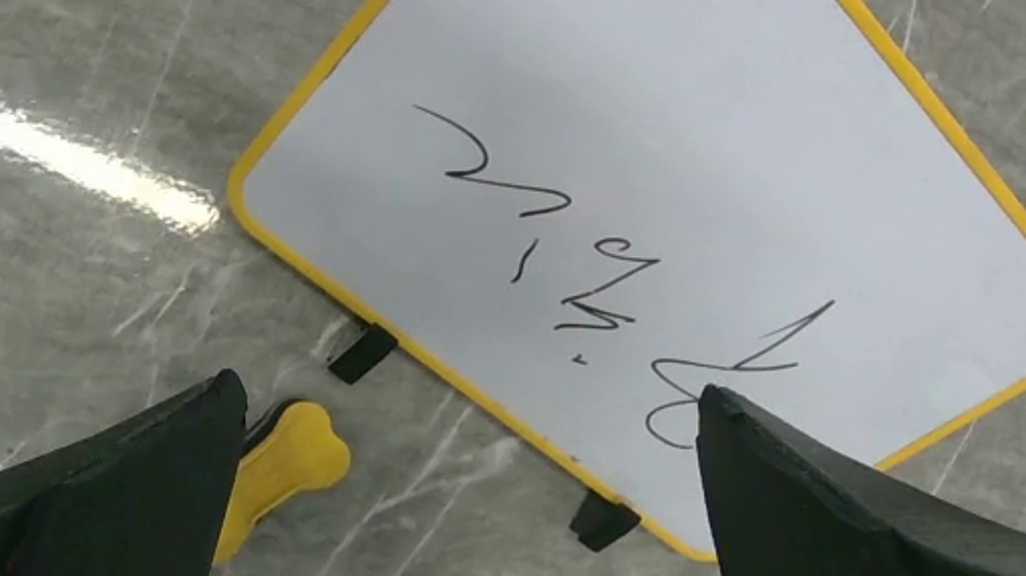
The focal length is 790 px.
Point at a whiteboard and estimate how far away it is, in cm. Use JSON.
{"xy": [612, 152], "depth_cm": 28.3}
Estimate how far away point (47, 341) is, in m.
0.297
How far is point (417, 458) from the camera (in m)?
0.360
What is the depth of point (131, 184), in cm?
30.7
